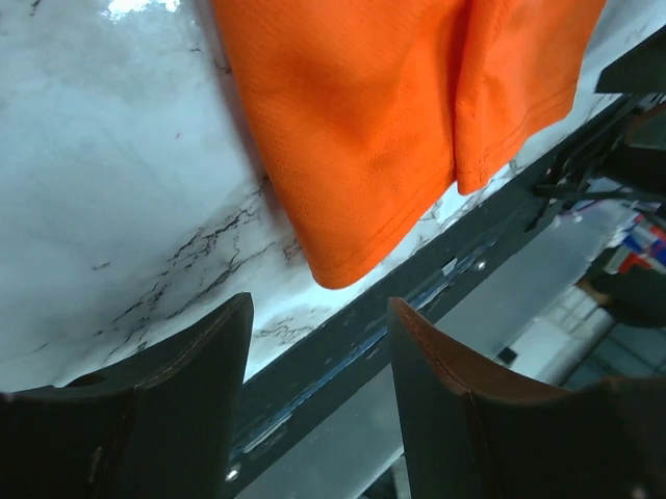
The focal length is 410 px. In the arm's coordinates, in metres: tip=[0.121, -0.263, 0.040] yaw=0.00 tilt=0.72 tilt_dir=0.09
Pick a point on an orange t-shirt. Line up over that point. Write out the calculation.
Orange t-shirt: pixel (380, 101)
Where the gripper would land: (273, 262)
Offset right in the picture ≈ 0.040 m
Offset up in the picture ≈ 0.060 m
Picture right, in the arm's axes = (cos(yaw), sin(yaw)) = (cos(0.00), sin(0.00)) = (1.000, 0.000)
Picture up, in the arm's axes = (-sin(yaw), cos(yaw)) = (0.000, 1.000)
Move = offset right · picture right + offset up · picture up = 0.040 · (1.000, 0.000) + 0.060 · (0.000, 1.000) = (0.040, 0.060) m
Target = tip + move = (0.121, -0.263) + (0.040, 0.060) = (0.161, -0.203) m
Length of the move = √(0.040² + 0.060²) = 0.072 m
Lined up before moving (within 0.02 m)? 0.072 ≥ 0.02, so no
